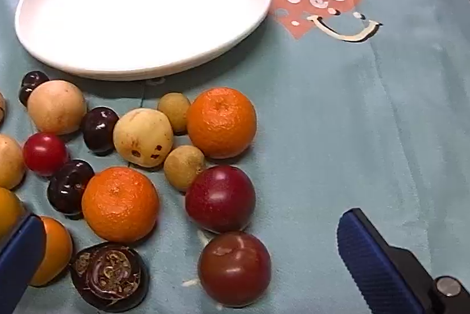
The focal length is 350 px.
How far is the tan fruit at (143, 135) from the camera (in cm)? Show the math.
Real size ≈ 3.8 cm
Opposite edges: (117, 123), (170, 149)
Apparent size = √((170 - 117)² + (149 - 123)²) = 59 px
Distance = focal length × real size / apparent size = 350 × 3.8 / 59 = 22.5 cm
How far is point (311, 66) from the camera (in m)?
0.292
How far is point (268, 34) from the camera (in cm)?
32.1
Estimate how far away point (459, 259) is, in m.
0.170
